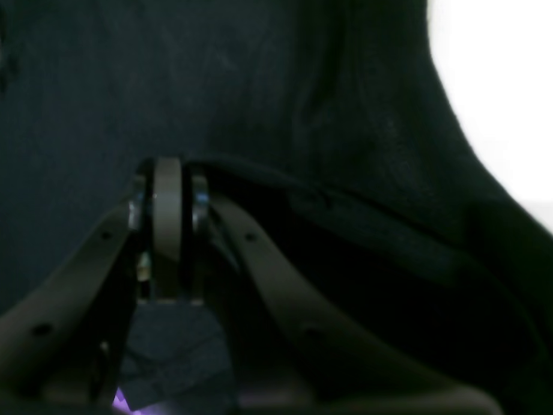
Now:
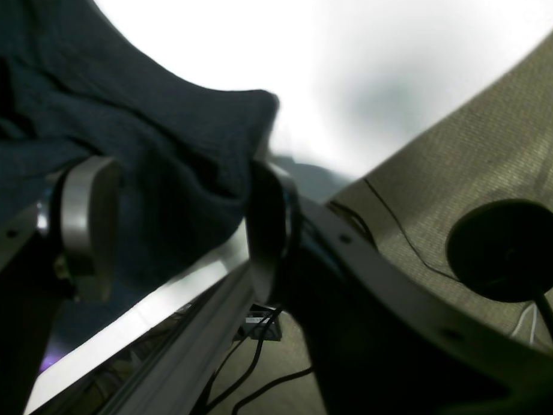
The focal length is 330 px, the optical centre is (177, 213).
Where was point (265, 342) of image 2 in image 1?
out of view
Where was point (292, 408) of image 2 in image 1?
out of view
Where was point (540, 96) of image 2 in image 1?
out of view
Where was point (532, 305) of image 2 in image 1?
out of view
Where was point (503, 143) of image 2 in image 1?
out of view
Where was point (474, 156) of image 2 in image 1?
out of view
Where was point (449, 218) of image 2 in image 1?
out of view
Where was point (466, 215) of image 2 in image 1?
out of view
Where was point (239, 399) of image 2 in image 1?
out of view
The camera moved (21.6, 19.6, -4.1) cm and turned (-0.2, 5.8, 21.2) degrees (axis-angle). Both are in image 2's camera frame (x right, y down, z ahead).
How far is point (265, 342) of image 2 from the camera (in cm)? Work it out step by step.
Same point in image 1: out of view, so can't triangulate
Depth by eye ≈ 103.4 cm
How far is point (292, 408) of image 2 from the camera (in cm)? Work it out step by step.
Same point in image 1: out of view, so can't triangulate
Depth by eye ≈ 104.6 cm
